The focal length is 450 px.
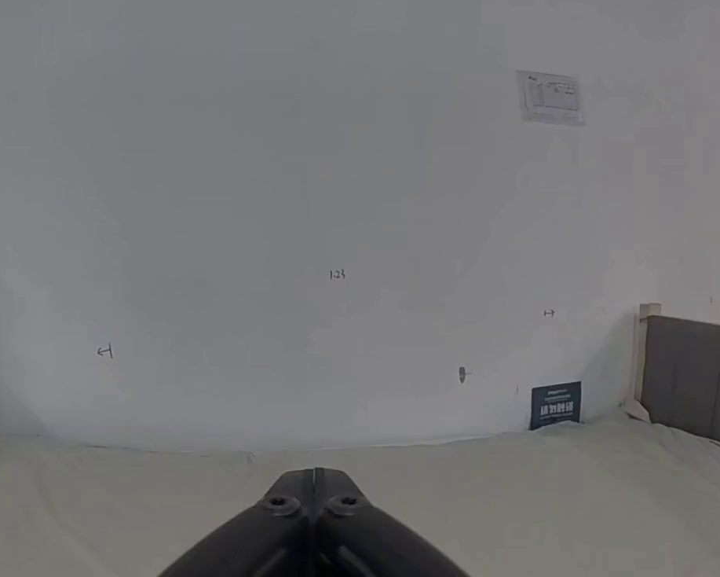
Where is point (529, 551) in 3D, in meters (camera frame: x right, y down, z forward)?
(0.293, 0.435, 0.638)

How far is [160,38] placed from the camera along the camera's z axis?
1.06 m

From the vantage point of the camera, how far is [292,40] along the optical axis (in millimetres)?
1114

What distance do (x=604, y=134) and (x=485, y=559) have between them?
1251 mm

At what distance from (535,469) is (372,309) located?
1.882 feet

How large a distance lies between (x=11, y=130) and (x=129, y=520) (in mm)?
1155

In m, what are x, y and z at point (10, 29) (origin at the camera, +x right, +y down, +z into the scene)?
(-1.113, -0.852, 0.984)

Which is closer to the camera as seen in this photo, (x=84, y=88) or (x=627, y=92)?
(x=84, y=88)

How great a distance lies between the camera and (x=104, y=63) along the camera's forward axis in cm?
104.4

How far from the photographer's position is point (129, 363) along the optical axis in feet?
3.59

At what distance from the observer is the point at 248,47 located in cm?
110.0

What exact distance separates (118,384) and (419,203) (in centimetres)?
96.1

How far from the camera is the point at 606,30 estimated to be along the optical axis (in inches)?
49.14

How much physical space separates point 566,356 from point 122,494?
1229 millimetres

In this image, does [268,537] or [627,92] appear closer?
[268,537]

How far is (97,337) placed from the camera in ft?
3.54

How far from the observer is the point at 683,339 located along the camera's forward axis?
3.366ft

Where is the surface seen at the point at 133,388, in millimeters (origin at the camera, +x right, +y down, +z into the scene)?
(-611, 280, 1097)

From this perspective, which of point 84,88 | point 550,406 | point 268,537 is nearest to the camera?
point 268,537

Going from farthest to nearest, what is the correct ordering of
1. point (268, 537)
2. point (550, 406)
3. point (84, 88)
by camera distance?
point (550, 406) → point (84, 88) → point (268, 537)

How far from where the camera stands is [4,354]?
1041 mm

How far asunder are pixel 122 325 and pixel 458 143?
3.457 ft
